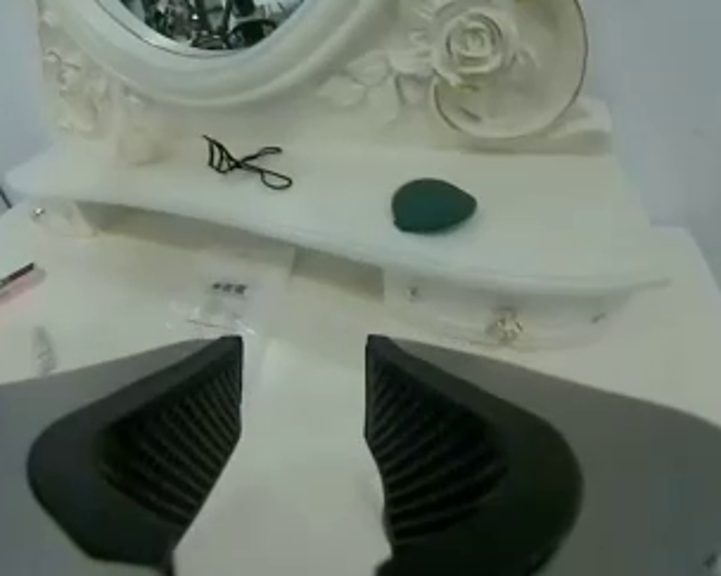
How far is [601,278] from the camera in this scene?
0.638 ft

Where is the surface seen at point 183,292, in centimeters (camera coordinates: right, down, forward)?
(-17.0, 1.2, 33.2)

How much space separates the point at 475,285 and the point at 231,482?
189 mm

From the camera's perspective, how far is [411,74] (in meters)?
0.246

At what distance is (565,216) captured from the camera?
227 mm

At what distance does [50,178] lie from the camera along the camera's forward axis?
34.2 centimetres

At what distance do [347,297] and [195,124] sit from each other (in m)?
0.246

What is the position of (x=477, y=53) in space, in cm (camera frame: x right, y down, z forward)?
(8.7, -15.2, 20.6)

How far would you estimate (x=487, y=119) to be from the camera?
257 mm

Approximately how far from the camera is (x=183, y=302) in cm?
32.4

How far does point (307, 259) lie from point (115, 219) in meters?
0.292

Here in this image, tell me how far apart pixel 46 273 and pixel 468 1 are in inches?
20.87

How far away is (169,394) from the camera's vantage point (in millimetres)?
78

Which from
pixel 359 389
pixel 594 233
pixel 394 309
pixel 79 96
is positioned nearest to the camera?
pixel 594 233

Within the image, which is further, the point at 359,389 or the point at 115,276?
the point at 115,276

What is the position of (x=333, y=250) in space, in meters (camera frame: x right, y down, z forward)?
(-0.018, -0.025, 0.242)

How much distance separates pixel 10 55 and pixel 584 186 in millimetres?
894

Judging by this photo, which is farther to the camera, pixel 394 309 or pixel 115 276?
pixel 115 276

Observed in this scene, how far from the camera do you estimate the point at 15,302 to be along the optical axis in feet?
1.052

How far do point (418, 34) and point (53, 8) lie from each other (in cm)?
44.7

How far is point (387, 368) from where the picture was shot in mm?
114

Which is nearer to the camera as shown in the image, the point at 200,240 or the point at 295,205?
the point at 295,205

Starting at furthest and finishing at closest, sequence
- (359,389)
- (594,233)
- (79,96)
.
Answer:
(79,96) → (359,389) → (594,233)
